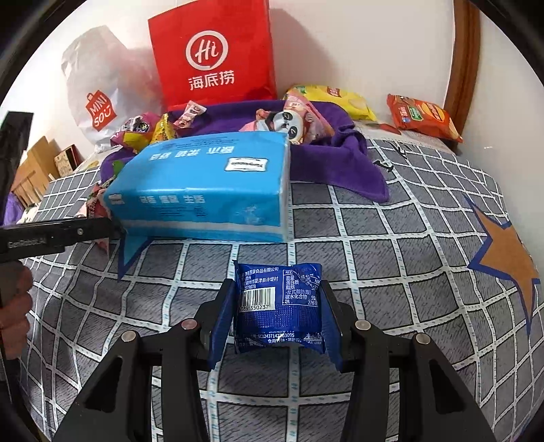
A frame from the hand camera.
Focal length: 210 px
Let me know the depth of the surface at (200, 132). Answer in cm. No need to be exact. About 32 centimetres.
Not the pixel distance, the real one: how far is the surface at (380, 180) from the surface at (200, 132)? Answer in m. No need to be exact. About 0.30 metres.
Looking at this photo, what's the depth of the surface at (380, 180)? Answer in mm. About 189 millimetres.
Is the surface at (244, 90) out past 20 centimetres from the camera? Yes.
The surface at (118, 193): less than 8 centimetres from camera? No.
